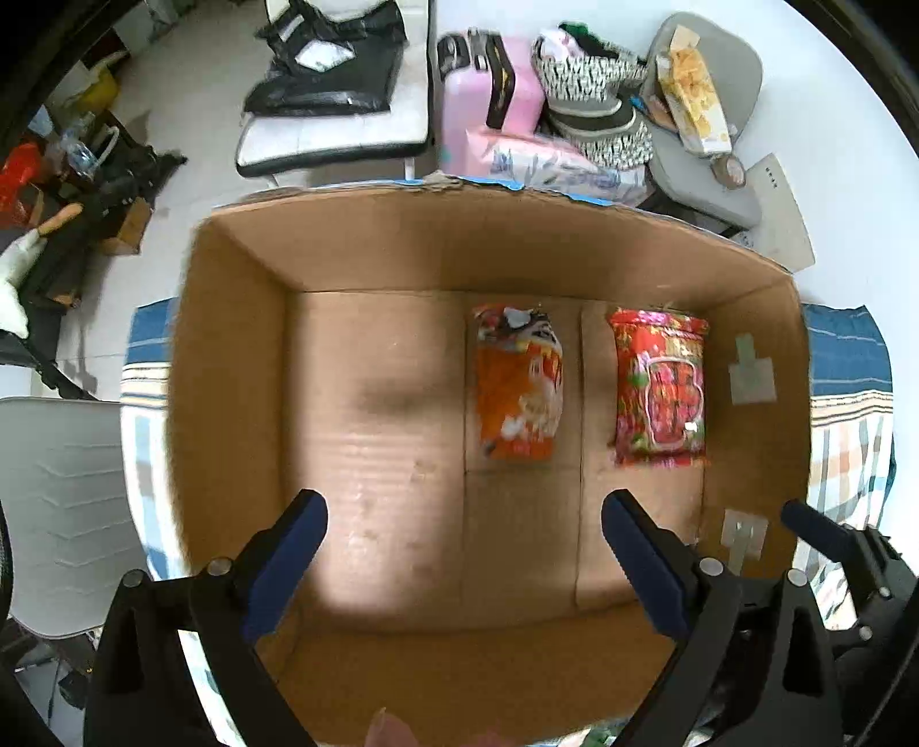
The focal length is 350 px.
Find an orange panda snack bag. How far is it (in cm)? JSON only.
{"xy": [518, 384], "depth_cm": 17.6}
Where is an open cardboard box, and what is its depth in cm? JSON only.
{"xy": [368, 270], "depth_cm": 18.2}
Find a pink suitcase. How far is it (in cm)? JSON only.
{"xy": [489, 87], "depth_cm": 52.3}
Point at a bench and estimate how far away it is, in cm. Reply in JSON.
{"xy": [337, 132], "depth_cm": 52.6}
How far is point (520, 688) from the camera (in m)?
0.143
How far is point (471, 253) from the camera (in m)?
0.167
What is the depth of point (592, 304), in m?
0.228
